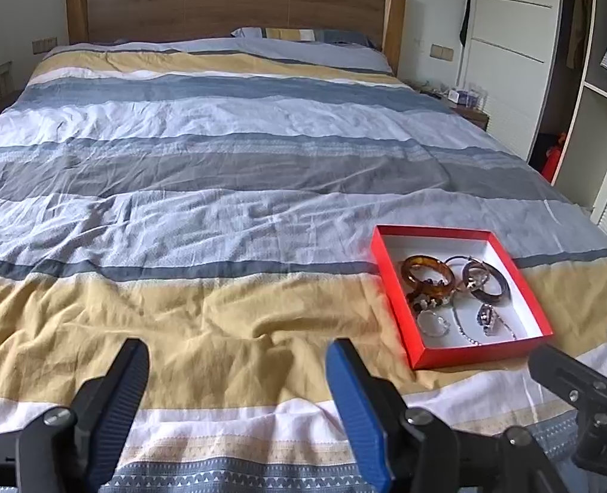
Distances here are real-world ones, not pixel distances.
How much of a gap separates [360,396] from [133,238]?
0.434 metres

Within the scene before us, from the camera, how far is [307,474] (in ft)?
0.804

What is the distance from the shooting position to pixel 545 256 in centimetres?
54.6

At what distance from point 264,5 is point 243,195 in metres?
1.580

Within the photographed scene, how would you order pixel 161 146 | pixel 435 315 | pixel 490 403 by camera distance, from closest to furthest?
pixel 490 403 < pixel 435 315 < pixel 161 146

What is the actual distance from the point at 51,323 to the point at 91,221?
19.0 centimetres

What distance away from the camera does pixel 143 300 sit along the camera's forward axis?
37.1cm

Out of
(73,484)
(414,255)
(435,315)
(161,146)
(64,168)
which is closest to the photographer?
(73,484)

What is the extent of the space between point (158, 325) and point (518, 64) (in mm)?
2066

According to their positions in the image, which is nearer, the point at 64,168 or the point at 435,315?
the point at 435,315

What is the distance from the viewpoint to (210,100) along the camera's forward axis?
1005mm

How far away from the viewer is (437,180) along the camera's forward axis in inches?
27.53

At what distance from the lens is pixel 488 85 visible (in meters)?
1.833

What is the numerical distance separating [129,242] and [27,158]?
43.5cm

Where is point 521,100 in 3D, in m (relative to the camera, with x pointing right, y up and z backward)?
(1.181, 0.746, -1.581)

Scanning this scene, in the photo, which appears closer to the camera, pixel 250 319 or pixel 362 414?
pixel 362 414

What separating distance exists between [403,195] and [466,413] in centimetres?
40.2

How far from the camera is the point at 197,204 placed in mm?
533

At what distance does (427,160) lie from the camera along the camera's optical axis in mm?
775

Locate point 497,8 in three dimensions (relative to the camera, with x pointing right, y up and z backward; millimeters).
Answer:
(1195, 1340, -1578)

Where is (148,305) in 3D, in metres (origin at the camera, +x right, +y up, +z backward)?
(-0.165, -0.064, -0.367)

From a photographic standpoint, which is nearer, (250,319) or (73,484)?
(73,484)

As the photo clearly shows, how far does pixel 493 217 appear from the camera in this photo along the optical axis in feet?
2.029
